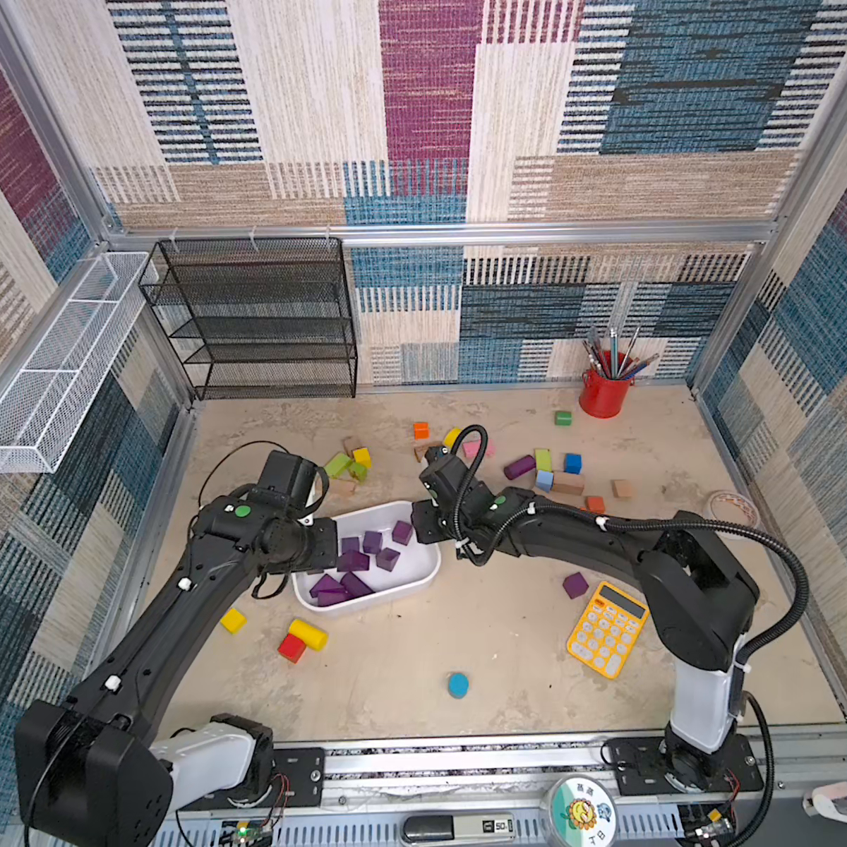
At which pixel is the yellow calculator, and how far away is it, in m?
(605, 636), 0.862 m
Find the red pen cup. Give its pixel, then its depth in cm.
(603, 398), 116.8 cm
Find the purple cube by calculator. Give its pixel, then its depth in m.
(577, 589), 0.915 m
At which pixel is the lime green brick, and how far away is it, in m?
(338, 464), 1.088 m
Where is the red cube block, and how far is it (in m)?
(292, 648), 0.859 m
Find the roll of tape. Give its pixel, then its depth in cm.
(725, 506), 102.3 cm
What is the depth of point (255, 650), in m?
0.87
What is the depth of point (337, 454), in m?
1.10
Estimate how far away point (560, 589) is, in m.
0.93
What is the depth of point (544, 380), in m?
1.27
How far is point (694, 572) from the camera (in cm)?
56.2
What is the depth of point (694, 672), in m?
0.56
